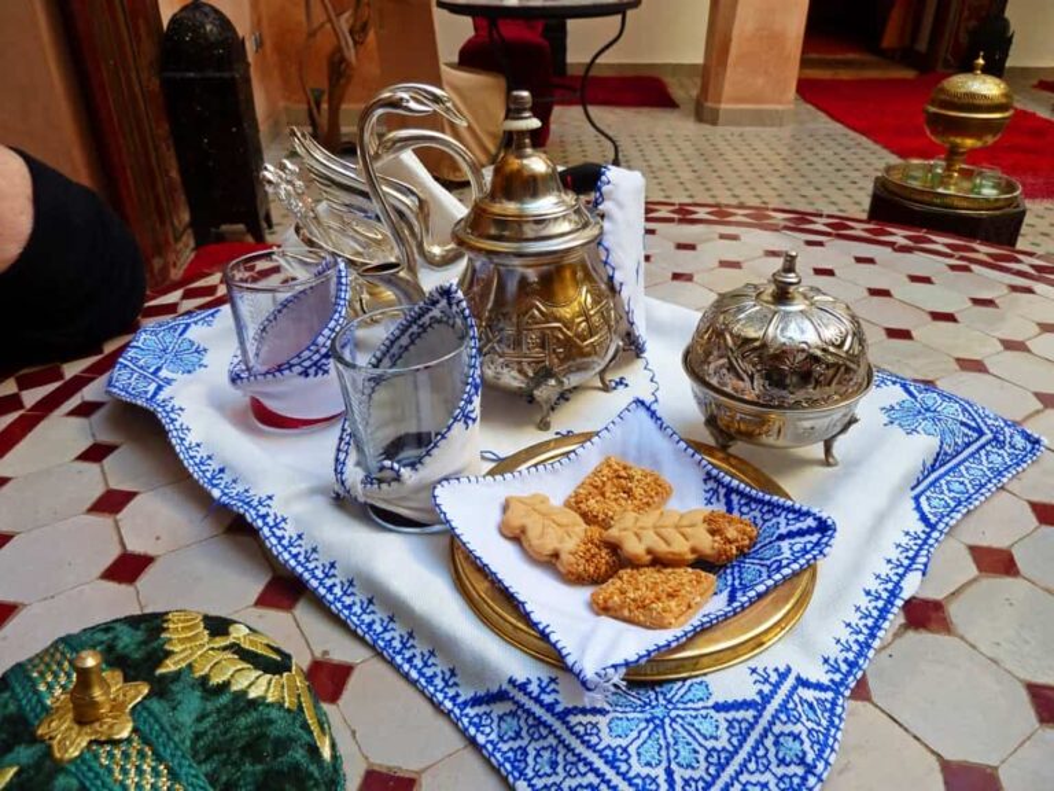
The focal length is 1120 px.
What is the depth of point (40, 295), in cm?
80.2
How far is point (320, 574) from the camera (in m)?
0.56
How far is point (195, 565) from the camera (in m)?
0.59
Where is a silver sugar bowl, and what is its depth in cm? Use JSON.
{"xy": [778, 364], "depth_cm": 57.7}
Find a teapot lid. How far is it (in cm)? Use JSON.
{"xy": [526, 199], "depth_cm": 61.3}
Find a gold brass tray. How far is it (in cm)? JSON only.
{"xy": [673, 659], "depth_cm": 49.0}
